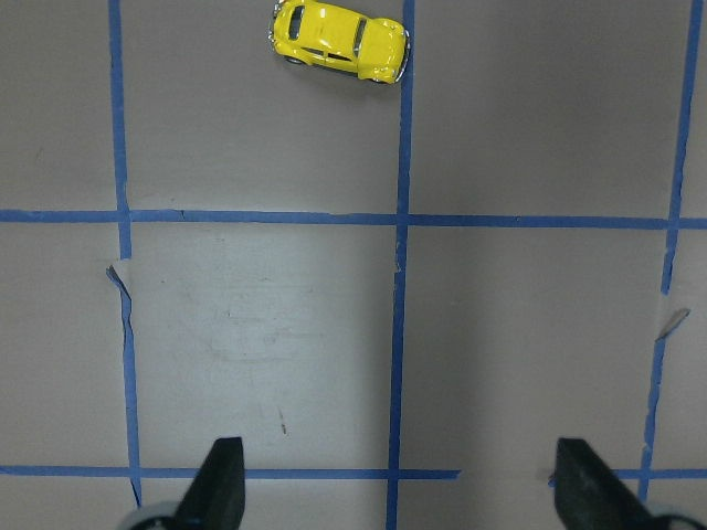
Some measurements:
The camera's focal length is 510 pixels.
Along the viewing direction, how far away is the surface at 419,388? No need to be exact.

471 mm

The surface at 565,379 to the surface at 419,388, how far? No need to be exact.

136 mm

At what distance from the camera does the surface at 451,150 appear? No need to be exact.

441 mm

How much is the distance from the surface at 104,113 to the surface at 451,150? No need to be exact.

295 mm

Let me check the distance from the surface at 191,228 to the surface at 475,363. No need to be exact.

282 mm

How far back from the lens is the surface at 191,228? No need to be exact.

445 mm

